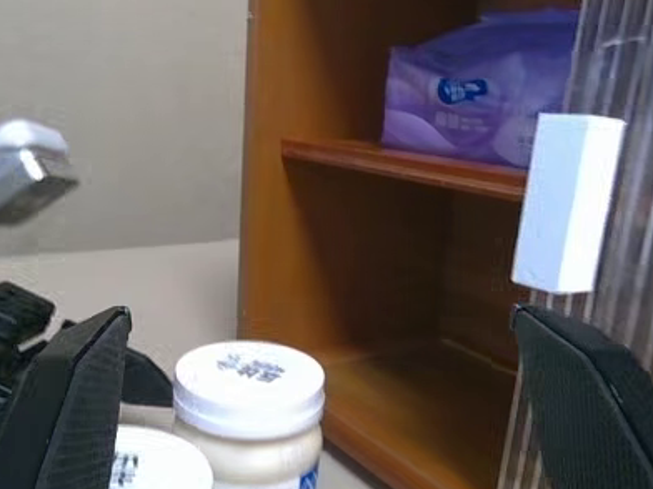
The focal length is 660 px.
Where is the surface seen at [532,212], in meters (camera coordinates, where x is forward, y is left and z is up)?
(0.225, -0.068, 0.010)

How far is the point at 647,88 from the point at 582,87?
2.1 centimetres

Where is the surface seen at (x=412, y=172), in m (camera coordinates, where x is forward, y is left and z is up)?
(0.308, -0.039, 0.033)

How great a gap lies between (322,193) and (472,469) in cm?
18.2

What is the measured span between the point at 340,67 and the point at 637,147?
0.212 metres

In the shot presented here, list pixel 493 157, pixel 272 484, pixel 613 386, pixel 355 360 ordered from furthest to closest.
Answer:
pixel 355 360 > pixel 493 157 > pixel 272 484 > pixel 613 386

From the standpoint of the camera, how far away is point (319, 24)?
382 millimetres

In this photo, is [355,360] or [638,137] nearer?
[638,137]

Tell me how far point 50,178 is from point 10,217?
0.092ft

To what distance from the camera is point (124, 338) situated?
10.5 cm

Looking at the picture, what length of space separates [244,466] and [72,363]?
0.504 feet

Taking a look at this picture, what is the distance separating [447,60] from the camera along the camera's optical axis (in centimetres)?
34.4

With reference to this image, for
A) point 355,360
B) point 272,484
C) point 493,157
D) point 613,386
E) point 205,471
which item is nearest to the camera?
point 613,386

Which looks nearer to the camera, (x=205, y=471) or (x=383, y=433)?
(x=205, y=471)

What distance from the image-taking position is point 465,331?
18.57 inches

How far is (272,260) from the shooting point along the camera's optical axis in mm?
398

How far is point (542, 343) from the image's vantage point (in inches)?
3.98

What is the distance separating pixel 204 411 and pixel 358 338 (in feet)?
0.771

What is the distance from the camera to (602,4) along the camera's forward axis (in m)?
0.222

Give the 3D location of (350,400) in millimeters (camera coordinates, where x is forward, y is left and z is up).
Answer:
(379, -14, -90)

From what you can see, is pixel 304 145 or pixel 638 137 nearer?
pixel 638 137

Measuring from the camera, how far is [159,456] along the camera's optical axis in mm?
182

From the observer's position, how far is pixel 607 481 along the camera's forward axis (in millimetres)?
78
